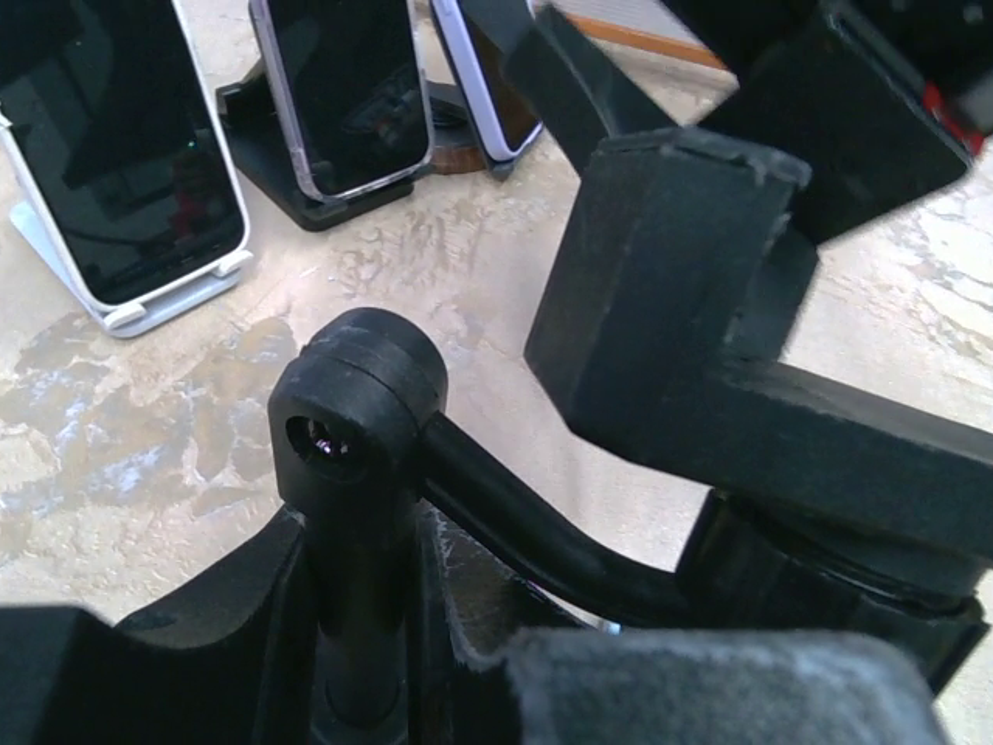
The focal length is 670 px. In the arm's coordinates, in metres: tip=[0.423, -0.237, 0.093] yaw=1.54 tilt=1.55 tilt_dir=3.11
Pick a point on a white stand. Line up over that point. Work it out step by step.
White stand: pixel (174, 300)
Spot straight below the gripper: (384, 628)
Error right in the picture ~ -0.091 m
Error up in the picture ~ 0.130 m
Picture right, in the arm's axes = (cos(yaw), sin(yaw)) = (cos(1.54), sin(1.54)) = (0.031, 1.000)
Picture up, in the arm's axes = (-sin(yaw), cos(yaw)) = (-1.000, 0.031)
Move = error right * picture right + error up * picture up = -0.091 * (0.031, 1.000) + 0.130 * (-1.000, 0.031) = (-0.133, -0.087) m
Target = tip + move = (0.423, -0.237) + (-0.133, -0.087) = (0.290, -0.324) m
Distance to move = sqrt((-0.133)**2 + (-0.087)**2) = 0.159 m
Lined up to begin with (within 0.02 m)? 0.159 >= 0.02, so no
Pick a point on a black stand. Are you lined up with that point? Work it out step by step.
Black stand: pixel (294, 190)
Spot straight below the gripper: (384, 628)
Error right in the picture ~ -0.051 m
Error up in the picture ~ 0.213 m
Picture right, in the arm's axes = (cos(yaw), sin(yaw)) = (cos(1.54), sin(1.54)) = (0.031, 1.000)
Picture up, in the arm's axes = (-sin(yaw), cos(yaw)) = (-1.000, 0.031)
Move = error right * picture right + error up * picture up = -0.051 * (0.031, 1.000) + 0.213 * (-1.000, 0.031) = (-0.215, -0.044) m
Target = tip + move = (0.423, -0.237) + (-0.215, -0.044) = (0.208, -0.281) m
Distance to move = sqrt((-0.215)**2 + (-0.044)**2) = 0.219 m
Lined up (within 0.02 m)? 0.219 >= 0.02, so no
